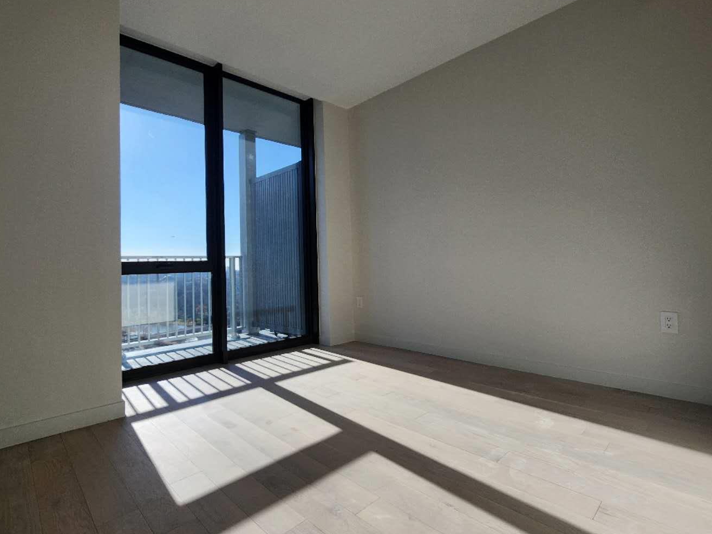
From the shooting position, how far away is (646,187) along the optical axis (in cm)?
223

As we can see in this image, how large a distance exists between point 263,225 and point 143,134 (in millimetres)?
1263

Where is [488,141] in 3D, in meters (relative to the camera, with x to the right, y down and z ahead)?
(1.04, -1.00, 2.92)

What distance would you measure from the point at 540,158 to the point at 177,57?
294 cm

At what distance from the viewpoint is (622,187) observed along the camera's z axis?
2.31 metres

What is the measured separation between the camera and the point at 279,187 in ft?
12.5

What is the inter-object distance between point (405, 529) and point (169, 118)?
313 cm

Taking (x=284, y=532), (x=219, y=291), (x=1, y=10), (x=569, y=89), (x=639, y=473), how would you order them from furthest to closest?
1. (x=219, y=291)
2. (x=569, y=89)
3. (x=1, y=10)
4. (x=639, y=473)
5. (x=284, y=532)

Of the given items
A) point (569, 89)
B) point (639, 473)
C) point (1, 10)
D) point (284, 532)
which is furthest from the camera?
point (569, 89)

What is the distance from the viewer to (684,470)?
1.51 meters

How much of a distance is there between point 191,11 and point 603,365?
358 centimetres

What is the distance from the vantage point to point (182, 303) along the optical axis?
10.1 feet

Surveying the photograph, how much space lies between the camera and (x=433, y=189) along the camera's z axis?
330 cm

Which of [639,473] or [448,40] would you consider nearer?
[639,473]

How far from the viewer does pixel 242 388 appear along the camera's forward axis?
2610 millimetres

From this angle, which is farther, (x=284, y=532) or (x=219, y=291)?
(x=219, y=291)

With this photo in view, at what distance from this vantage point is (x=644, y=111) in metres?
2.20

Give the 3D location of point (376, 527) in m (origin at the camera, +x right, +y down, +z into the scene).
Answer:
(0.06, 0.80, 1.24)

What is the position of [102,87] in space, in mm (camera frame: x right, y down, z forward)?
(-1478, -1050, 2126)

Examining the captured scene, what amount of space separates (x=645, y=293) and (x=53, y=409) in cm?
333

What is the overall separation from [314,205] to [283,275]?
2.63 feet

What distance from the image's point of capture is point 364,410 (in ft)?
7.12
